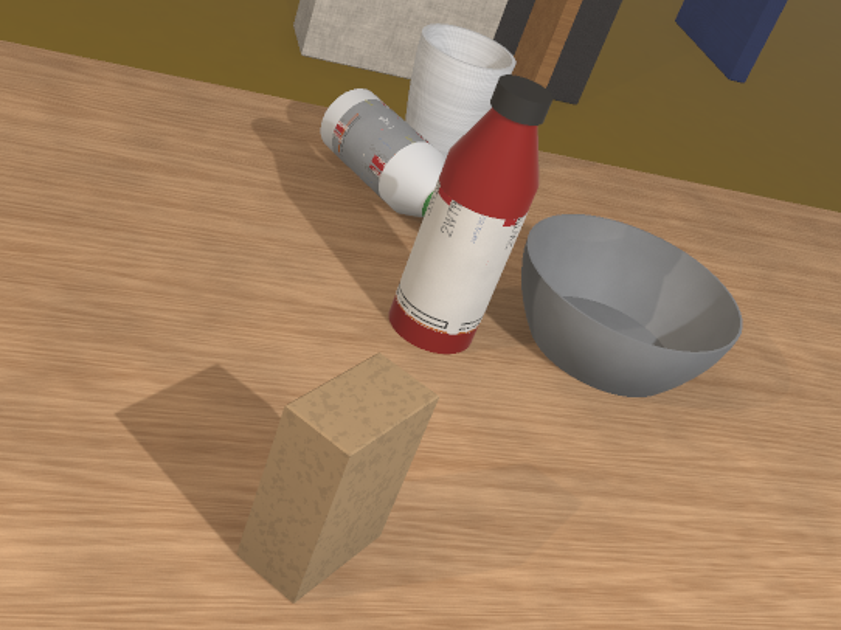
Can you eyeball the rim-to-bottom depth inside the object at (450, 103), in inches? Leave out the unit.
3.4

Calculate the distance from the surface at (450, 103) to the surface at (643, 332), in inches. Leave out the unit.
8.4

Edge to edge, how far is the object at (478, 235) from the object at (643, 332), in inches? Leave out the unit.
0.8

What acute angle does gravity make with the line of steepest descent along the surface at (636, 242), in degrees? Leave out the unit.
10

